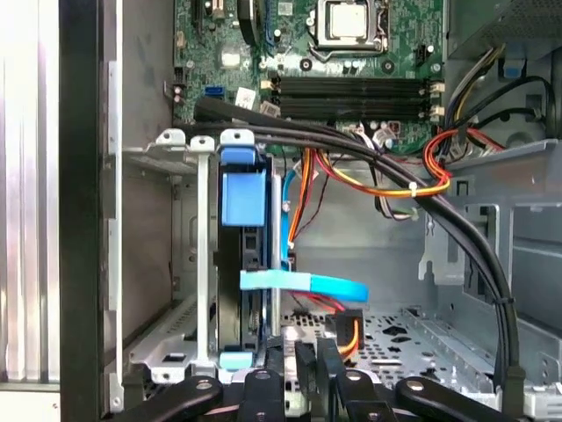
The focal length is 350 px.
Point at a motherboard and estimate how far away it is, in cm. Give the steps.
Position in the image: (349, 65)
Endpoints: (175, 77), (440, 77)
Size in the image = 440 - 175 = 265 px
True size ≈ 24.1 cm
Distance from the camera = focal length * true size / size in the image = 350 * 24.1 / 265 = 31.8 cm
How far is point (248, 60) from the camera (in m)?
0.315
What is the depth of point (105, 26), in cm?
16.4
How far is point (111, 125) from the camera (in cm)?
16.7
